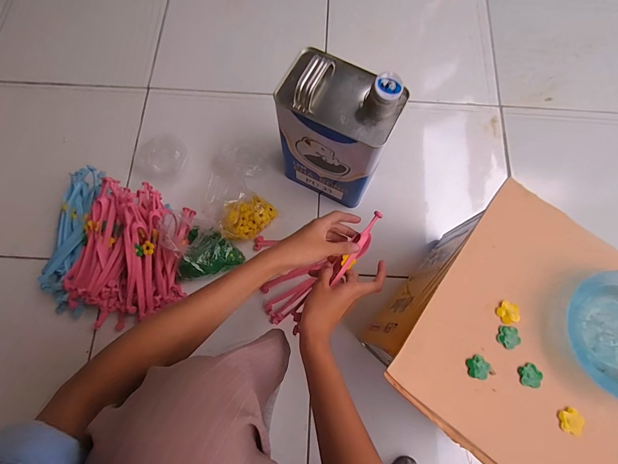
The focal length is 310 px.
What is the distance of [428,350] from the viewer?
327 mm

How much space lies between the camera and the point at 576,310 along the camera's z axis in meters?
0.33

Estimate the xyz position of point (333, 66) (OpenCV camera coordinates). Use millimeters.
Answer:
(34, -232, 435)

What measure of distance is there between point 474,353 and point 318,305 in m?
0.17

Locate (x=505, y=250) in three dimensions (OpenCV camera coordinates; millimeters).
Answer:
(226, 22, 355)

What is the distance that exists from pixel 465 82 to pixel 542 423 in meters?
0.69

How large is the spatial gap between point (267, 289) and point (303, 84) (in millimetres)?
352

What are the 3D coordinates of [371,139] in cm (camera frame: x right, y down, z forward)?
(8.2, -12.1, 40.4)

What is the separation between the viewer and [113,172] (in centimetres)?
67.7

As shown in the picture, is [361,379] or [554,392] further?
[361,379]

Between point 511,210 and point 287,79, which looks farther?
point 287,79

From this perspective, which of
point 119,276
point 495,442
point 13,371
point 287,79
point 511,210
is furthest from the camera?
point 13,371

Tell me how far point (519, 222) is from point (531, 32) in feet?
2.23

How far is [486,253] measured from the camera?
0.36m

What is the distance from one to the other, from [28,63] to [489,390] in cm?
118.4

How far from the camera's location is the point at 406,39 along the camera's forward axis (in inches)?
30.17

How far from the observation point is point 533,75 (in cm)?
71.0

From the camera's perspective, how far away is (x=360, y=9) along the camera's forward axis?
0.77 meters

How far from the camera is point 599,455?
0.970 ft

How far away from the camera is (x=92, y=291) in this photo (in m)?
0.52

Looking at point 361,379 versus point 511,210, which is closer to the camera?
point 511,210

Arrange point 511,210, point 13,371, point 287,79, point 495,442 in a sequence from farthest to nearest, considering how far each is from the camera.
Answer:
1. point 13,371
2. point 287,79
3. point 511,210
4. point 495,442

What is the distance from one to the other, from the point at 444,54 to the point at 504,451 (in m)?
0.80
